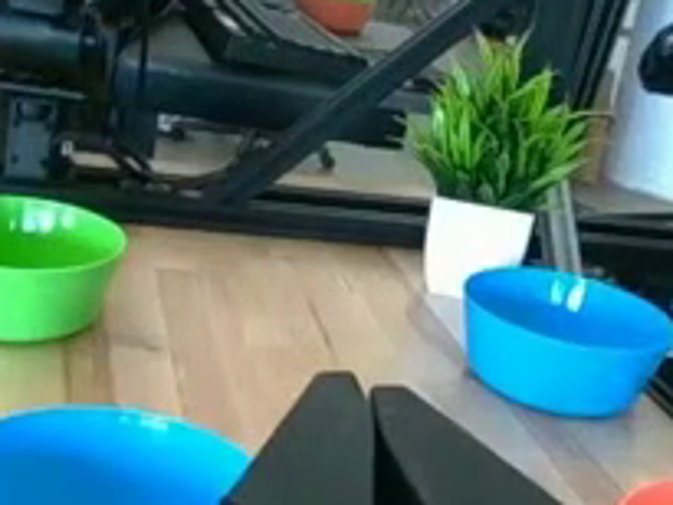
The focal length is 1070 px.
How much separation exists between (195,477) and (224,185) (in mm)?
498

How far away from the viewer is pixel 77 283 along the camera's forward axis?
61.7cm

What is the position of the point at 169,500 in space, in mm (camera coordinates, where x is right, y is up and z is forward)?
(-71, -104, 444)

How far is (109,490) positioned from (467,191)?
1.529 ft

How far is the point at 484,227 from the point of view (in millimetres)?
825

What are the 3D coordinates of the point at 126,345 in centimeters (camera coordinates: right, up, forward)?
(-13.4, -5.9, 66.8)

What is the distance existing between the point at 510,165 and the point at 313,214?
0.615 ft

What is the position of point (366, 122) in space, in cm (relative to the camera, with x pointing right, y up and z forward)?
(2.4, 11.3, 93.2)

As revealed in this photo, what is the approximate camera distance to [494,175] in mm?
827

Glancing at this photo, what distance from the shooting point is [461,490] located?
80mm

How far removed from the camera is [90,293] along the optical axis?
631 mm

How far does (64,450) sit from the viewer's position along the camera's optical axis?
42.7 centimetres

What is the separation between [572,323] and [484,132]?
158mm

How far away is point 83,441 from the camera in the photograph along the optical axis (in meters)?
0.434

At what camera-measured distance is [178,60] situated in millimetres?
1280

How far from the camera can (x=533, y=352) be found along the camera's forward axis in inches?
26.80
